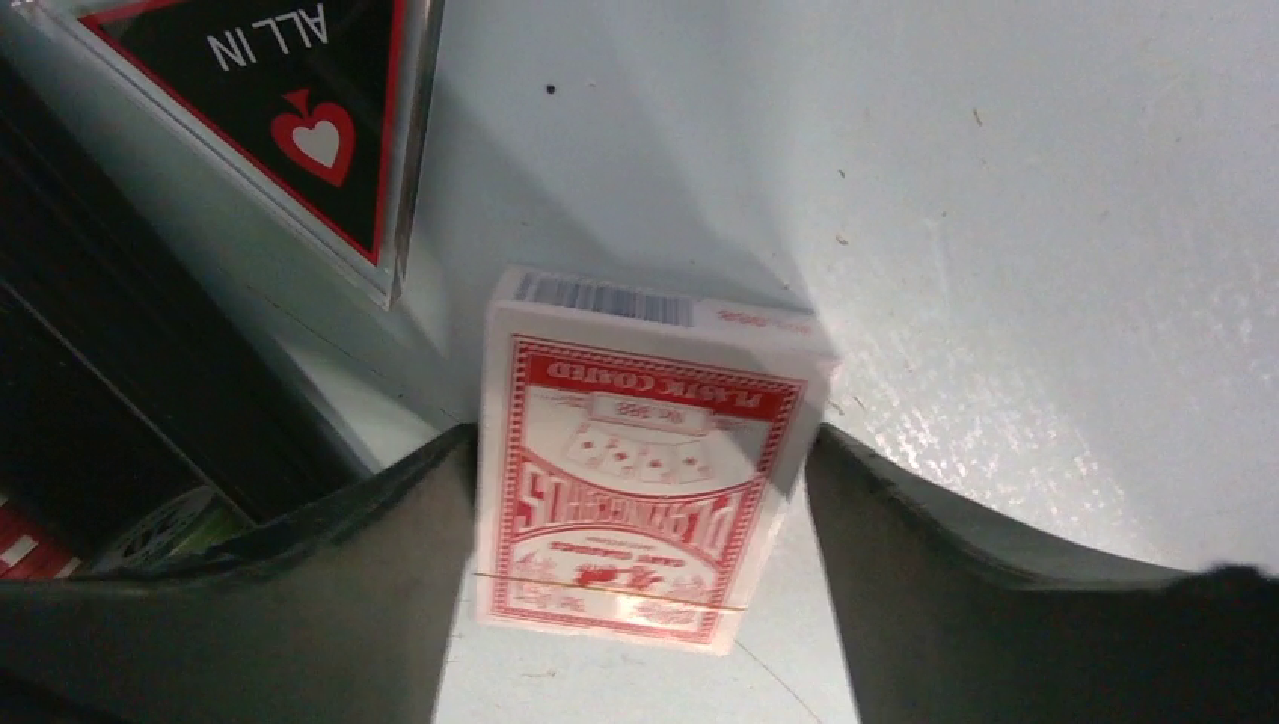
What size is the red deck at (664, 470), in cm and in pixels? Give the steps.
Real size ≈ 6.4 cm
Edge pixels: (480, 441), (793, 491)
Size in the image = √((793 - 480)² + (491 - 441)²) = 317 px
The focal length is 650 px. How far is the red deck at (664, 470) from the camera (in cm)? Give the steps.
Distance = focal length · real size / size in the image = 650 · 6.4 / 317 = 13.1 cm
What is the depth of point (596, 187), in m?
0.12
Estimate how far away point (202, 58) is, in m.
0.10
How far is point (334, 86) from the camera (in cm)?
10.5
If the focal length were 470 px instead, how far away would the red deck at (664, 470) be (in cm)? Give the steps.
Distance = focal length · real size / size in the image = 470 · 6.4 / 317 = 9.5 cm
